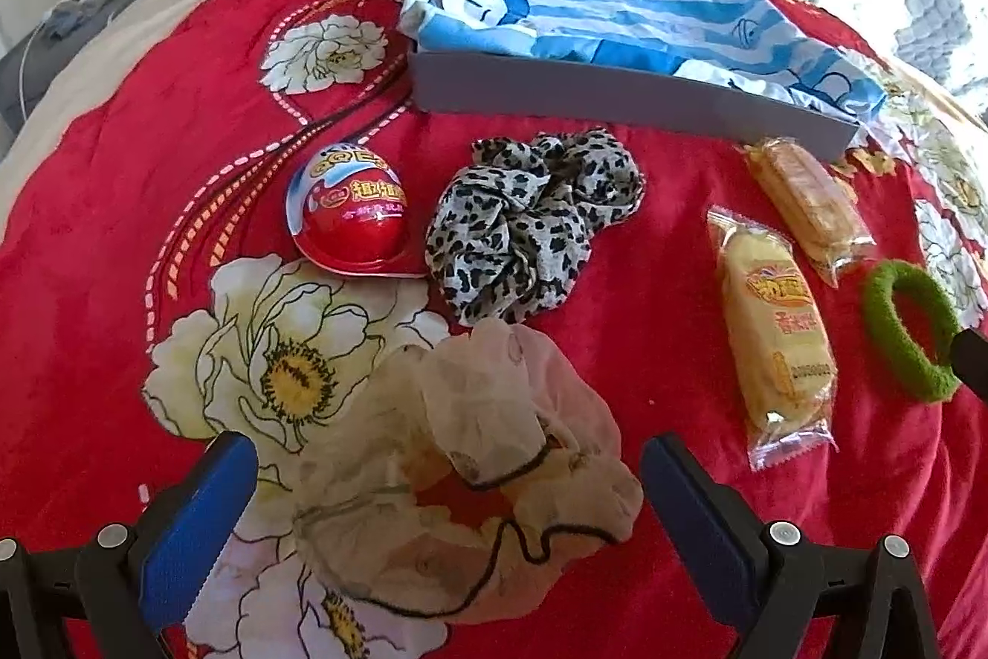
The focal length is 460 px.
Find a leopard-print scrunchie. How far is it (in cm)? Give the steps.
Position in the image: (525, 224)
Endpoints: (461, 170), (584, 267)
Size in the image = √((584 - 461)² + (267 - 170)²) = 157 px
Physical size ≈ 6.0 cm
Distance = focal length × physical size / size in the image = 460 × 6.0 / 157 = 17.6 cm
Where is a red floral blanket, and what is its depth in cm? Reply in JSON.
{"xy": [87, 208], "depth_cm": 21.7}
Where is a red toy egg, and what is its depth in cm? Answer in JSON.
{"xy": [352, 212], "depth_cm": 17.4}
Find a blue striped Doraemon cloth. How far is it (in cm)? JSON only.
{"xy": [608, 9], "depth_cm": 31.9}
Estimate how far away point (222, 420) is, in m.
0.16
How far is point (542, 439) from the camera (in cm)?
11.1
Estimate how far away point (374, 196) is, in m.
0.18
